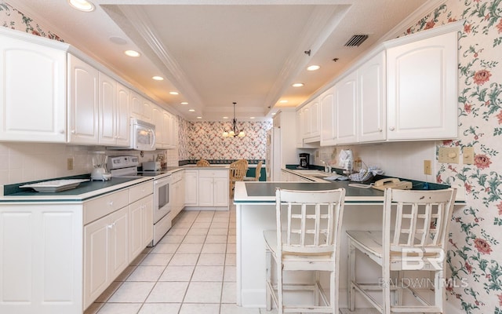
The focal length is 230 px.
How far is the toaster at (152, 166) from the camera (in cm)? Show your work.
Endpoints: (142, 166), (161, 166)
Real span ≈ 30.7 cm
Span in pixels = 161 − 142 = 19 px
Distance from the camera = focal length × real span / span in pixels = 230 × 30.7 / 19 = 371.6 cm
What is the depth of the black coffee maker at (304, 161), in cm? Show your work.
Endpoints: (304, 152), (304, 168)
Real span ≈ 30.1 cm
Span in pixels = 168 − 152 = 16 px
Distance from the camera = focal length × real span / span in pixels = 230 × 30.1 / 16 = 432.7 cm
